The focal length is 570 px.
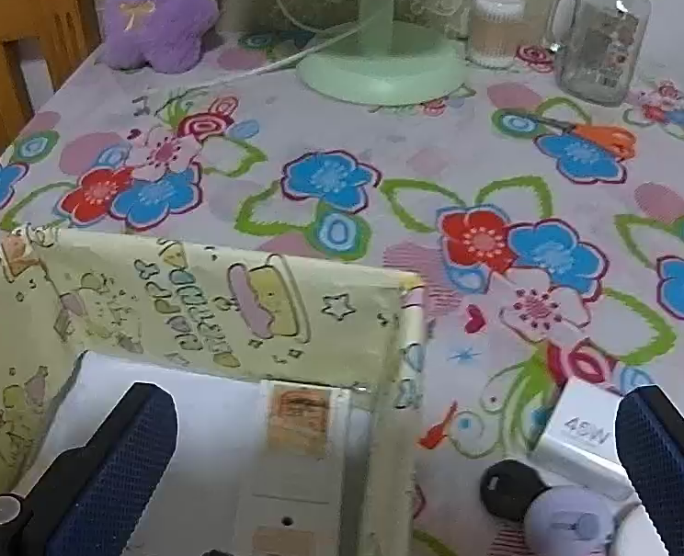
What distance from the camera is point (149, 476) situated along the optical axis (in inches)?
4.00

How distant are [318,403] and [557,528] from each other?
0.126 meters

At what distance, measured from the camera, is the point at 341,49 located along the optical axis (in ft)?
1.759

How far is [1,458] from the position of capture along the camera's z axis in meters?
0.224

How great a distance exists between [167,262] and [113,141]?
0.288 metres

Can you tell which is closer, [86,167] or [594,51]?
[86,167]

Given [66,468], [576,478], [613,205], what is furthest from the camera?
[613,205]

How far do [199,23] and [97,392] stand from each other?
1.340 ft

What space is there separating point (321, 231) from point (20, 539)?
32.2 cm

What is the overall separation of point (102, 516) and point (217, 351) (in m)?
0.187

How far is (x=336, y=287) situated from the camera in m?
0.227

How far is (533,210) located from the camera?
0.399 meters

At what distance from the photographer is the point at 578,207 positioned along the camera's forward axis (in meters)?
0.401

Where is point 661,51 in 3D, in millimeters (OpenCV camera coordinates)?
(404, -286, 595)

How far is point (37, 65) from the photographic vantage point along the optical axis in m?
0.662

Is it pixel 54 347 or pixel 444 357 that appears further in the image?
pixel 444 357

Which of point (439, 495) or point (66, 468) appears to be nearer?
point (66, 468)

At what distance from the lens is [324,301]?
23.2 centimetres

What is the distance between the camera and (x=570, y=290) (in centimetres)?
34.4

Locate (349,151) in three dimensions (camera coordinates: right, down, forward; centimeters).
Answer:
(0.6, -10.3, 45.2)

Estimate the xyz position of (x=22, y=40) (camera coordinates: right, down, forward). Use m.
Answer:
(-0.447, -0.311, 0.638)

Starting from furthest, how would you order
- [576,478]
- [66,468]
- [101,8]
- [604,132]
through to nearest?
[101,8], [604,132], [576,478], [66,468]

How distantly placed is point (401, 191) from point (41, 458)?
302 mm
